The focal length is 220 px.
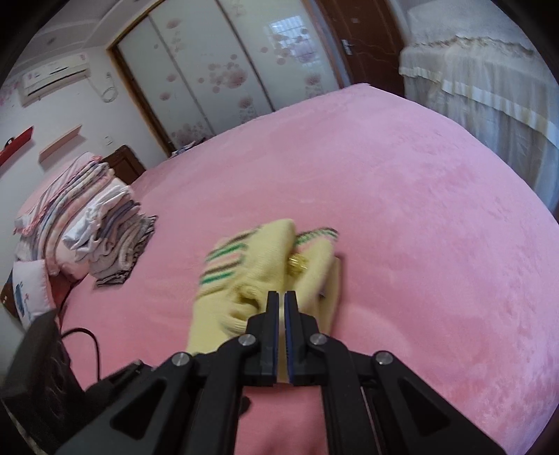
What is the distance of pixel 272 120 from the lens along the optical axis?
3.478 feet

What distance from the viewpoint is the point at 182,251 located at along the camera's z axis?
0.45 m

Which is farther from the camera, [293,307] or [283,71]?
[283,71]

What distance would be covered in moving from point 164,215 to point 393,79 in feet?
9.46

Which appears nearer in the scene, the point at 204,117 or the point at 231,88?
the point at 231,88

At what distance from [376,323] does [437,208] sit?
7.56 inches

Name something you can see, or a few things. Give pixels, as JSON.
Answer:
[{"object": "dark box", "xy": [38, 368]}, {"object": "sweater", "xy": [252, 277]}, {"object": "black cable", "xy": [97, 351]}]

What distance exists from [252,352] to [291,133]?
784mm

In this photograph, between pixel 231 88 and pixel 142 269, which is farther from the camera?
pixel 231 88

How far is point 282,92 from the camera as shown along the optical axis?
172.8 cm

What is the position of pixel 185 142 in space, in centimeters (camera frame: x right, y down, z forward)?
(-113.5, -117.5, 219.4)

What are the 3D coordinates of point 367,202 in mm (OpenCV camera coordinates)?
(136, -61, 316)

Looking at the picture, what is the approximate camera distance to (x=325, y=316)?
0.21m

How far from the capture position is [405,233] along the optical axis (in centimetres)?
24.7

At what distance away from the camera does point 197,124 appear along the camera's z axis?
2020 millimetres

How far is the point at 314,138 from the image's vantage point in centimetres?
59.8

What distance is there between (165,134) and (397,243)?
107.81 inches

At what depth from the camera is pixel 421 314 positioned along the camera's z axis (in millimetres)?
176
